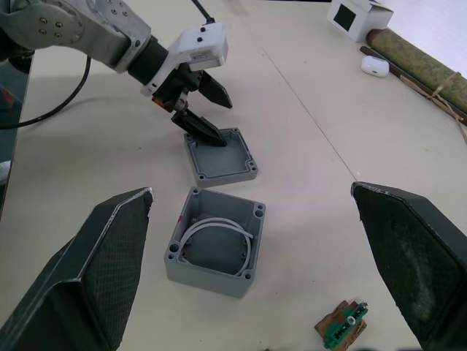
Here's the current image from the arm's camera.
Sorting the lid and the green terminal block at pixel (338, 330) by pixel row counted from the top, smallest first, which ends up first in the list: the green terminal block at pixel (338, 330) or the lid?

The lid.

Suppose the lid and the green terminal block at pixel (338, 330) were shifted, keeping their distances from the camera, so it looked straight through both. Which would be in front, the green terminal block at pixel (338, 330) or the lid?

The lid.

Does a leftward nudge carry the green terminal block at pixel (338, 330) away from the centre or toward the centre of the image?

Toward the centre.

If this photo were flipped left to right, which half would the green terminal block at pixel (338, 330) appear in, left or right?

Left.

